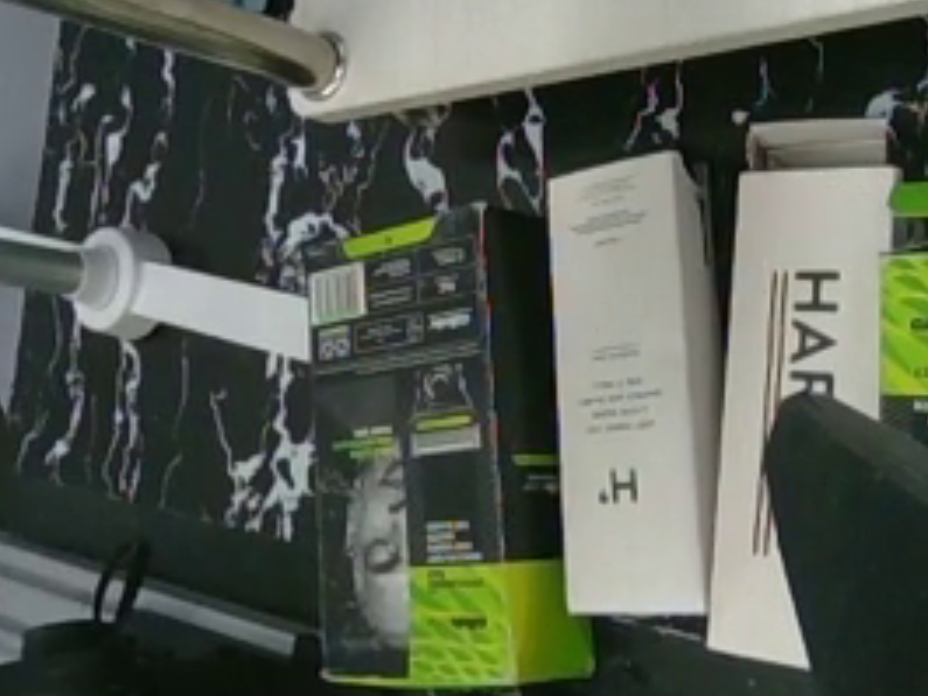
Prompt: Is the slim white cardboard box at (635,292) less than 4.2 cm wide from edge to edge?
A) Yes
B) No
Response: B

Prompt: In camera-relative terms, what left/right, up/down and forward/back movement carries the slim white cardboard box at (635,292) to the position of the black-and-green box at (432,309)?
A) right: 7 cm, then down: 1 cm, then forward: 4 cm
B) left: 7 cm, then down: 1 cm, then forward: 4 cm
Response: B

